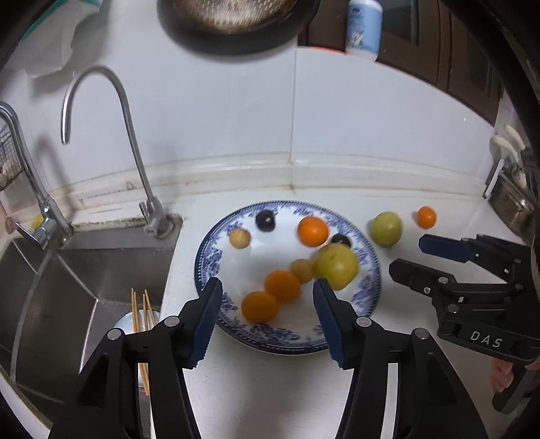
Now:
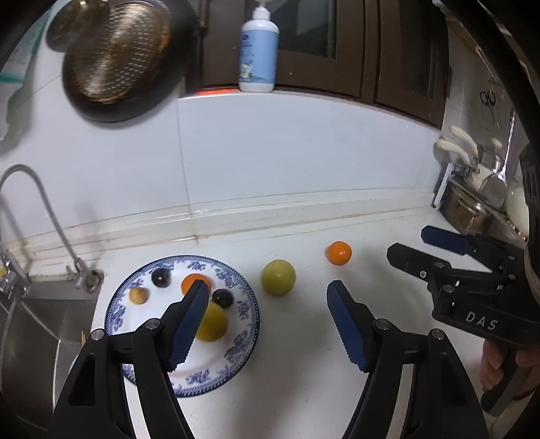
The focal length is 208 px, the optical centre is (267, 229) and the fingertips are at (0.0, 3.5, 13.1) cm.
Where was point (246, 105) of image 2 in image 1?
[354, 69]
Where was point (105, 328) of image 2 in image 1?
[196, 276]
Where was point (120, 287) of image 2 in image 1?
[213, 230]
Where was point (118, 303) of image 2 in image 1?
[213, 246]
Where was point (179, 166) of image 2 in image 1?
[288, 112]
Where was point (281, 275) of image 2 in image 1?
[392, 226]
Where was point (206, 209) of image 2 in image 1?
[306, 159]
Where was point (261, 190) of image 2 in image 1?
[358, 150]
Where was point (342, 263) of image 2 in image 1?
[427, 227]
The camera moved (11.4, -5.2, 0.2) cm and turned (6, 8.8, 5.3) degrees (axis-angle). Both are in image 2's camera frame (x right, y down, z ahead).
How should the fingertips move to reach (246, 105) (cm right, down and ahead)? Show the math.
Match in image 1: (354, 69)
Lens distortion: too large to triangulate
Depth ≈ 27.4 cm
Right of the camera ≈ -3.1 cm
Down from the camera ≈ -18.7 cm
From the fingertips = (right, down, depth) - fingertips = (-3.1, -18.7, 27.4) - (0.0, 3.5, 13.1) = (-3.1, -22.2, 14.3) cm
Would the fingertips close on that exact spot? no
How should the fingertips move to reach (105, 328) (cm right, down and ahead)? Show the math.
Match in image 1: (196, 276)
Lens distortion: too large to triangulate
Depth ≈ 19.1 cm
Right of the camera ≈ -21.8 cm
Down from the camera ≈ 13.4 cm
From the fingertips = (right, down, depth) - fingertips = (-21.8, 13.4, 19.1) - (0.0, 3.5, 13.1) = (-21.8, 9.9, 6.0) cm
Would the fingertips close on that exact spot? no
